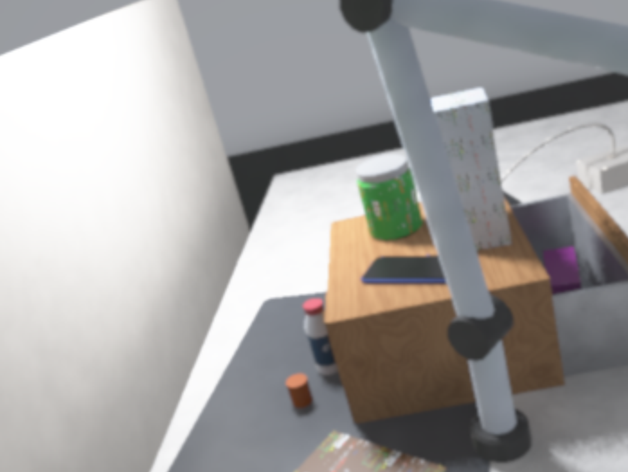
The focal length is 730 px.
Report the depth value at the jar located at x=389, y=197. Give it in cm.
Estimated at 109.6 centimetres.
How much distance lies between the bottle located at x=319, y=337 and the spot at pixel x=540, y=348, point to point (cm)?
Roughly 33.1 centimetres.
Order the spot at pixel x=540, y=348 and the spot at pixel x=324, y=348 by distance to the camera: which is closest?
Should be the spot at pixel x=540, y=348.
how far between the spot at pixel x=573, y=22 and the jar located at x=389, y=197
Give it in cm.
Around 47.5 centimetres, point to point.
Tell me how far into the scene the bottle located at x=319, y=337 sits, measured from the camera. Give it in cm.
It's about 111.5 centimetres away.
